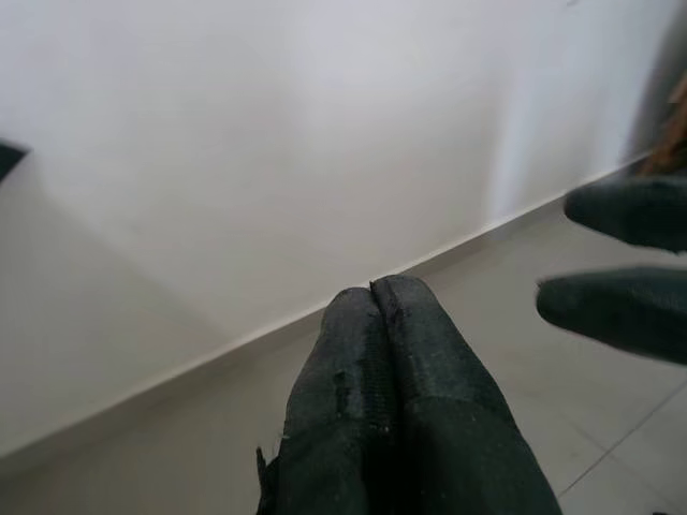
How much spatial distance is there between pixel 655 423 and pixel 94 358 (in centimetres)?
114.2

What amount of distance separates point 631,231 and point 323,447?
0.191 metres

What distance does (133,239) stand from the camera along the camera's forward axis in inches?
31.05

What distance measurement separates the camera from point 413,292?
85 millimetres

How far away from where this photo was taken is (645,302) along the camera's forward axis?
13.5cm

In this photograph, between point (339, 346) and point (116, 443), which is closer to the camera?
point (339, 346)

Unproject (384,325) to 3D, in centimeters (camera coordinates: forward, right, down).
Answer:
(7.8, 0.7, 1.2)

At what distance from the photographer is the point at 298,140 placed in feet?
2.729

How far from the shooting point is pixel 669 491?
809mm

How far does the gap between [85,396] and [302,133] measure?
0.700 metres

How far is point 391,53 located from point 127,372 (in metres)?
0.845

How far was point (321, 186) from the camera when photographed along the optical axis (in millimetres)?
911

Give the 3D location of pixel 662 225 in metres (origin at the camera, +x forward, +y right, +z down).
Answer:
(0.186, 0.136, -0.013)

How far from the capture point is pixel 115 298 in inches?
32.31

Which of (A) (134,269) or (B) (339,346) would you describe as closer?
(B) (339,346)

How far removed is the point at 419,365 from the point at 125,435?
0.994 metres

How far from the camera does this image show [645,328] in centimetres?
13.8

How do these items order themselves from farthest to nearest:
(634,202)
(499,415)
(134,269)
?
(134,269)
(634,202)
(499,415)

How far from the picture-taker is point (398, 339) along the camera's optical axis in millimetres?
72

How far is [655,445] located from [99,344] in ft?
3.663

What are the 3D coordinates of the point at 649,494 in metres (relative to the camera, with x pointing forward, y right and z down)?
(0.808, 0.567, 0.444)

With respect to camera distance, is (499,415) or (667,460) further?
(667,460)

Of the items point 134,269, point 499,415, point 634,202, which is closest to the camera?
point 499,415
